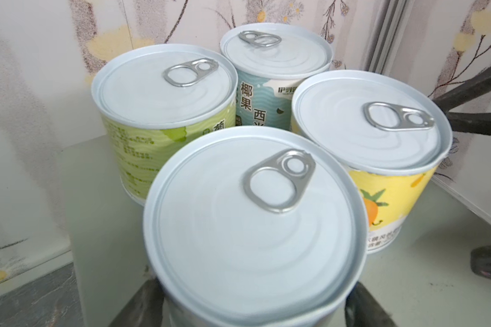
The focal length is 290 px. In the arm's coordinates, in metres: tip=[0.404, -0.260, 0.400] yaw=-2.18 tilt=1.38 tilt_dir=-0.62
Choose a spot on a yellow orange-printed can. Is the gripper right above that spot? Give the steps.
Yellow orange-printed can: at (359, 113)
Spot straight below the gripper: (251, 294)
Error right in the picture: about 0.053 m
Error up in the picture: about 0.074 m
Picture right, in the arm's axes = (cos(yaw), sin(yaw)) = (cos(-2.18), sin(-2.18)) = (-0.572, -0.820)
Picture up, in the arm's axes = (-sin(yaw), cos(yaw)) = (0.820, -0.572)
Move = error right * picture right + error up * picture up = 0.053 * (-0.572, -0.820) + 0.074 * (0.820, -0.572) = (0.030, -0.086) m
Goal = tip + move = (0.404, -0.260) + (0.030, -0.086) = (0.434, -0.346) m
Length of the move = sqrt(0.030^2 + (-0.086)^2) = 0.091 m
Lined up (within 0.02 m)? 0.091 >= 0.02, so no
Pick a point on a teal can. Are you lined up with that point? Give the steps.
Teal can: at (276, 54)
Spot straight below the gripper: (251, 294)
Error right in the picture: about 0.016 m
Error up in the picture: about 0.132 m
Picture right, in the arm's axes = (cos(yaw), sin(yaw)) = (cos(-2.18), sin(-2.18)) = (-0.572, -0.820)
Picture up, in the arm's axes = (-sin(yaw), cos(yaw)) = (0.820, -0.572)
Move = error right * picture right + error up * picture up = 0.016 * (-0.572, -0.820) + 0.132 * (0.820, -0.572) = (0.099, -0.089) m
Goal = tip + move = (0.404, -0.260) + (0.099, -0.089) = (0.503, -0.349) m
Length of the move = sqrt(0.099^2 + (-0.089)^2) = 0.133 m
Lined up (within 0.02 m)? 0.133 >= 0.02, so no
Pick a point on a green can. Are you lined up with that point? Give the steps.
Green can: at (163, 91)
Spot straight below the gripper: (251, 294)
Error right in the picture: about -0.046 m
Error up in the picture: about 0.086 m
Picture right, in the arm's axes = (cos(yaw), sin(yaw)) = (cos(-2.18), sin(-2.18)) = (-0.572, -0.820)
Picture up, in the arm's axes = (-sin(yaw), cos(yaw)) = (0.820, -0.572)
Move = error right * picture right + error up * picture up = -0.046 * (-0.572, -0.820) + 0.086 * (0.820, -0.572) = (0.097, -0.011) m
Goal = tip + move = (0.404, -0.260) + (0.097, -0.011) = (0.501, -0.271) m
Length of the move = sqrt(0.097^2 + (-0.011)^2) = 0.098 m
Lined up (within 0.02 m)? 0.098 >= 0.02, so no
